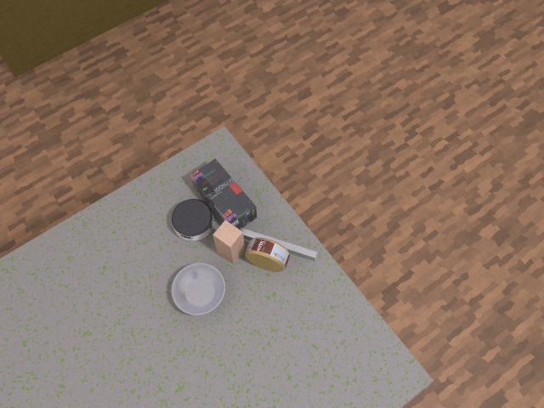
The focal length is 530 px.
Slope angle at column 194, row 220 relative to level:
0 degrees
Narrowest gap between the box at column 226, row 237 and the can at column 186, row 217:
0.039 m
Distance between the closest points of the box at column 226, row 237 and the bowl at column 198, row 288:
0.034 m
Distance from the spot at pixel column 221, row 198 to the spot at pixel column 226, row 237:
0.111 m
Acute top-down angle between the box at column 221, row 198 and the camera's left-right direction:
52 degrees
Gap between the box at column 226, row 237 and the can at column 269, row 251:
0.010 m
